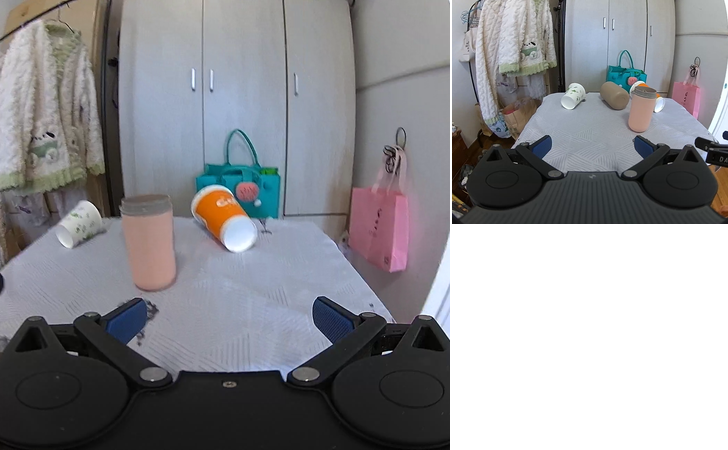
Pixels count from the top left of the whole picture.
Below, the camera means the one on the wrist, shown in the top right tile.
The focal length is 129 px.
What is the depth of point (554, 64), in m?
0.896
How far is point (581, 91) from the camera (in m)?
0.442
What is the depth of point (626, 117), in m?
0.391
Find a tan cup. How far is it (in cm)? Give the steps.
Pixel: (614, 97)
Opposite edges: (608, 104), (620, 86)
Apparent size = sqrt((620 - 608)^2 + (104 - 86)^2) = 22 px
Real size ≈ 7.4 cm
Distance from the camera = focal length * real size / apparent size = 129 * 7.4 / 22 = 43.4 cm
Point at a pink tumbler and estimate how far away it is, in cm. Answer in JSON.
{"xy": [641, 110], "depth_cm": 29.0}
